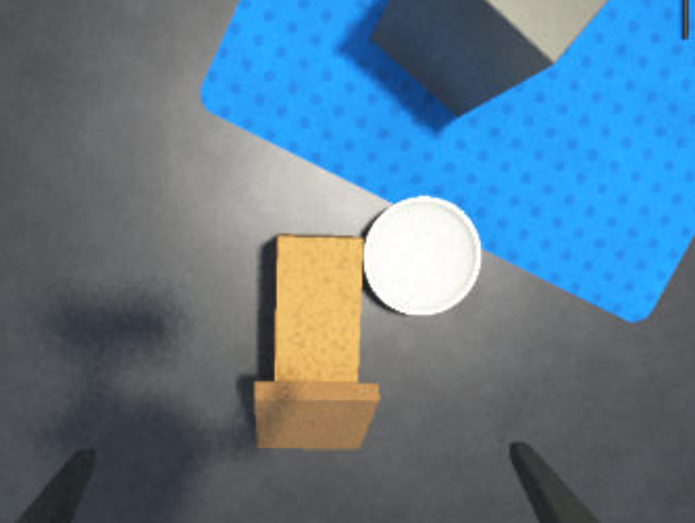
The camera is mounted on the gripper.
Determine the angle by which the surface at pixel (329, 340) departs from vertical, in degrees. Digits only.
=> 90
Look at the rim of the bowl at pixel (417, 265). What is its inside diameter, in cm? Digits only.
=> 8
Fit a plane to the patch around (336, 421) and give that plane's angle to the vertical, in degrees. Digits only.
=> 36
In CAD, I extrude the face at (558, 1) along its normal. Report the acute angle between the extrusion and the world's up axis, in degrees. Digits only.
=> 0
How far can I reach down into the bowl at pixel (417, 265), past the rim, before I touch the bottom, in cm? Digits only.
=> 3
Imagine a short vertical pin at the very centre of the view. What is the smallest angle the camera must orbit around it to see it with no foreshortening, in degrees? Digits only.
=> 83
